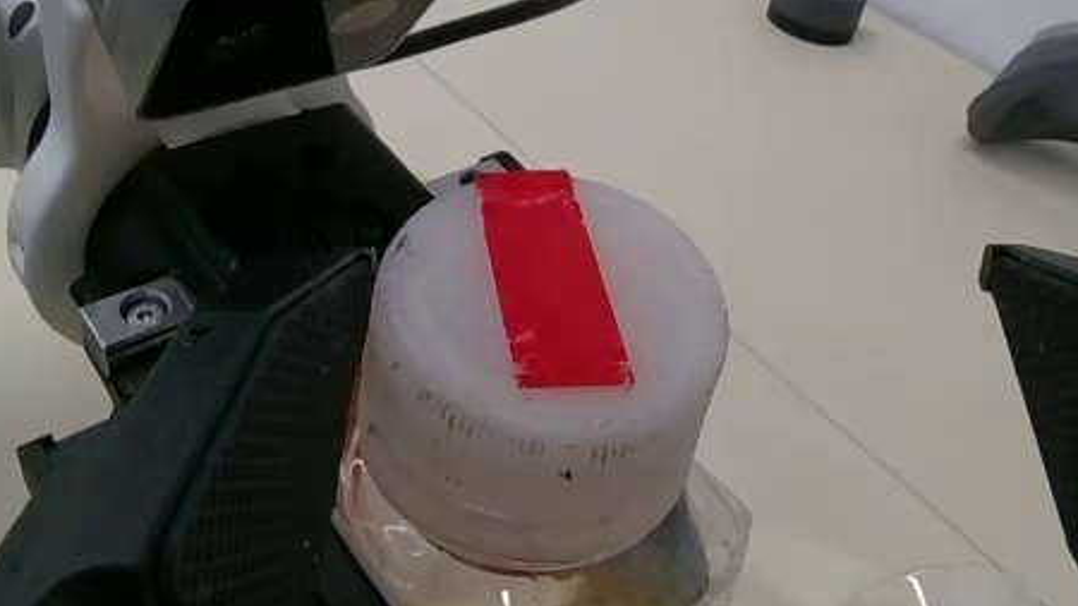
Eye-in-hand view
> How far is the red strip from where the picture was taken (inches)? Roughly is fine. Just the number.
4
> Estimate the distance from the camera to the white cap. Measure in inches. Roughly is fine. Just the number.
4
